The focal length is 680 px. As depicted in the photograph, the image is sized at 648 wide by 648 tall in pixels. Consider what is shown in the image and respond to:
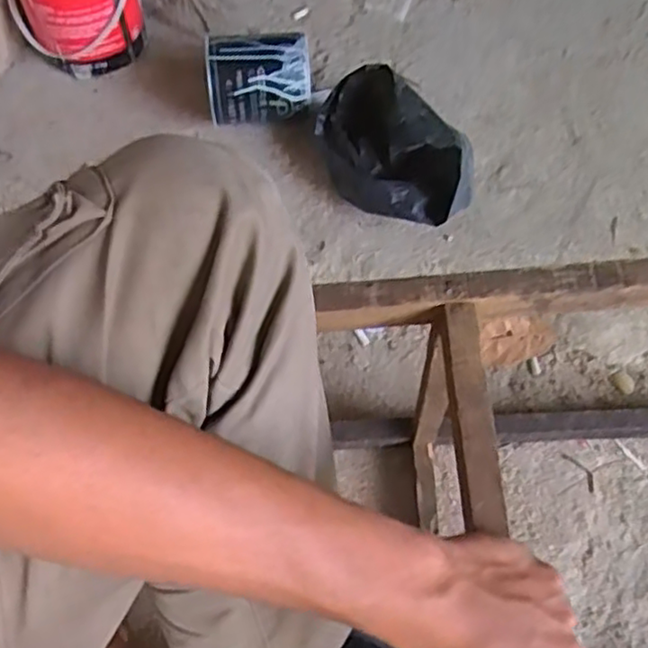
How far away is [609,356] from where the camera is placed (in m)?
0.802

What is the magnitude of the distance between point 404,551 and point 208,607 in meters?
0.152

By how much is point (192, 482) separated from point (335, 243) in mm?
609

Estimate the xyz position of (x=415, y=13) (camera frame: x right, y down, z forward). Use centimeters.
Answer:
(14.2, -48.2, 106.1)

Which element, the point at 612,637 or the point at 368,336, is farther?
the point at 368,336

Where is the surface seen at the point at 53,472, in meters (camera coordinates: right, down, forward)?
(-0.096, 0.053, 0.242)

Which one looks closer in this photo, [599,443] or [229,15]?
[599,443]

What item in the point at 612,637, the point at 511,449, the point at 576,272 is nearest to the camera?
the point at 576,272

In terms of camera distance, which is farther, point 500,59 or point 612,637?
point 500,59

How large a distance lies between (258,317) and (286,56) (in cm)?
60.0

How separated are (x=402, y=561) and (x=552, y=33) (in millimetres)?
956

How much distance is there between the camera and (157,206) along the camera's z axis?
11.97 inches

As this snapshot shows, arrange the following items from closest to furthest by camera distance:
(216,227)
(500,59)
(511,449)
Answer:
1. (216,227)
2. (511,449)
3. (500,59)

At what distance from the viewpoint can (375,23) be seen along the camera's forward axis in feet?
3.400

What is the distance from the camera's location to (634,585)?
0.703 m

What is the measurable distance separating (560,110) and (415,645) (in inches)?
32.87

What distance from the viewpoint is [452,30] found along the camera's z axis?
1.047 meters

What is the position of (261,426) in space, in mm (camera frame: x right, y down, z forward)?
(-34, 55, 368)

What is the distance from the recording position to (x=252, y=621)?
1.386 feet

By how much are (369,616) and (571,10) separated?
104.6 centimetres

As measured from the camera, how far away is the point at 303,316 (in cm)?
37.5

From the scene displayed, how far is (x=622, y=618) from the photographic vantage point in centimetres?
68.8

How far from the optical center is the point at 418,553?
0.332m
